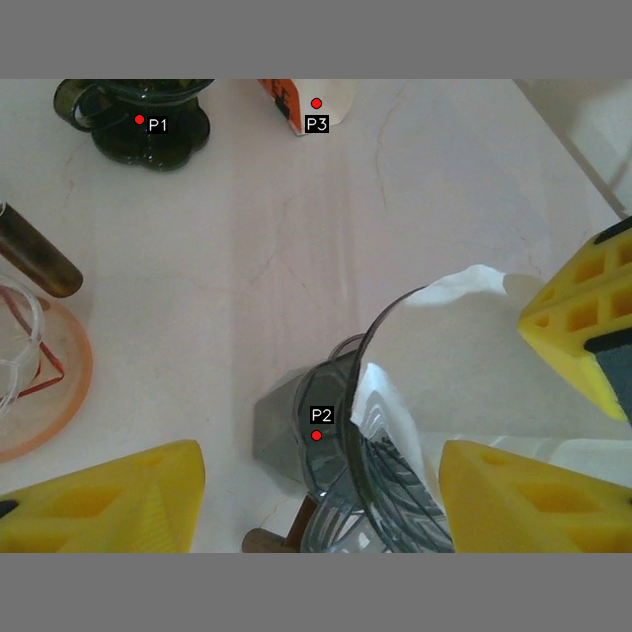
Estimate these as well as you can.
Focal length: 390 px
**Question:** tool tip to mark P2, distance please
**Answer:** roughly 98 mm

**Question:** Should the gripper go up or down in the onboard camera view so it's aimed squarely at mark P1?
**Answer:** up

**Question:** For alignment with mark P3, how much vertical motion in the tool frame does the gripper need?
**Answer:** up by 94 mm

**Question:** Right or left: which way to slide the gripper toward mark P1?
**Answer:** left

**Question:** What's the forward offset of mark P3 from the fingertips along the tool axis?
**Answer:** roughly 328 mm

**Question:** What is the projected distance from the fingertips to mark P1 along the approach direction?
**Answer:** roughly 249 mm

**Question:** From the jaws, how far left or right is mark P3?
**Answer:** left by 4 mm

